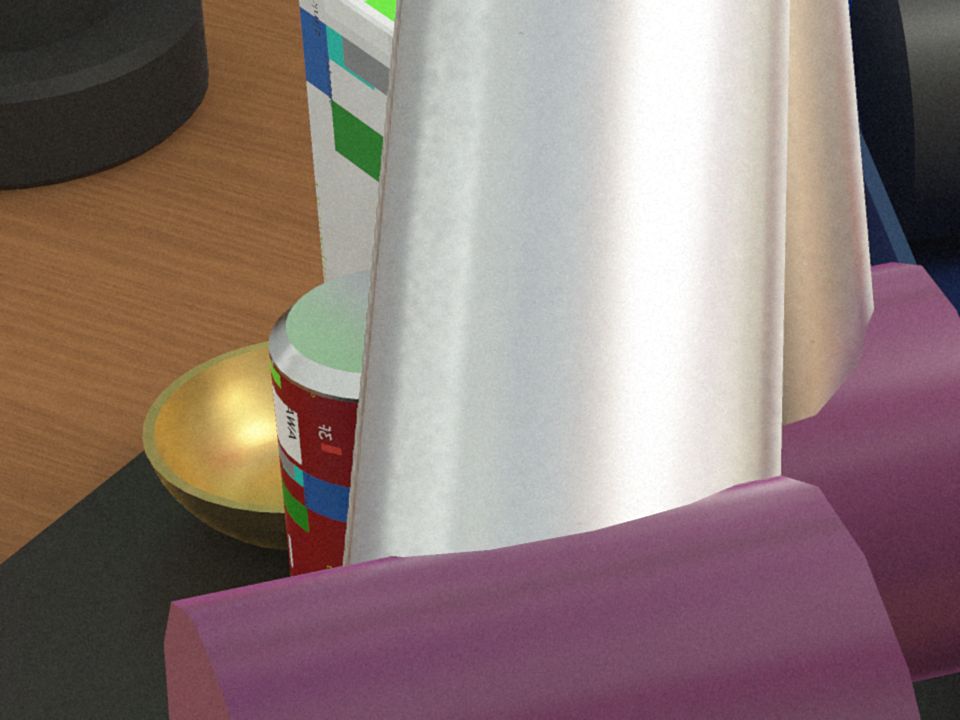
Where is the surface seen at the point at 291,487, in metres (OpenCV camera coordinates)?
(-0.041, 0.028, 0.944)

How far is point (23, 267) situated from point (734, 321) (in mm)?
649

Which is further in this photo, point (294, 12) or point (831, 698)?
point (294, 12)

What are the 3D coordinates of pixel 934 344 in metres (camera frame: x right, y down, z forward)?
(0.085, -0.003, 0.803)

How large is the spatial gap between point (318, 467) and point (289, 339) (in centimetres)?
2.8

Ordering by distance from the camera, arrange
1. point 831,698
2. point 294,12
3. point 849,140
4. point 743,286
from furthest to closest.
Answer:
point 294,12 → point 849,140 → point 743,286 → point 831,698

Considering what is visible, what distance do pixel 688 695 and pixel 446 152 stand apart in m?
0.109

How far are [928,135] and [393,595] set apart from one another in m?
0.617

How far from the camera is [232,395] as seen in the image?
1135 mm

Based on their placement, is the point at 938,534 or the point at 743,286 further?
the point at 938,534

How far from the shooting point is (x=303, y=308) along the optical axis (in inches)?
37.09

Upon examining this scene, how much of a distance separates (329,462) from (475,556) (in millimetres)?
358

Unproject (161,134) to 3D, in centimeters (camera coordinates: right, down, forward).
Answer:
(-9.5, -6.8, 129.1)

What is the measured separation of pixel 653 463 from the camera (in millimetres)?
587

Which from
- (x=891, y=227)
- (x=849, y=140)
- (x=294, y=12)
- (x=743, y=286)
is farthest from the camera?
(x=294, y=12)

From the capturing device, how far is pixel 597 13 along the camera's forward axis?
634 mm

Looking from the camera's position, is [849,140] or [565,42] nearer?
[565,42]

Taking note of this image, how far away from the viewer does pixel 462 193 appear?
61.9 centimetres

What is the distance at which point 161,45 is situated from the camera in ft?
4.205

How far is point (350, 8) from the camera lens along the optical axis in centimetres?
96.7

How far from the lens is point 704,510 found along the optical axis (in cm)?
57.7

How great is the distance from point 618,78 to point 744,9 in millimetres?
33

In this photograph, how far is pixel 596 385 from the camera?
1.940 feet
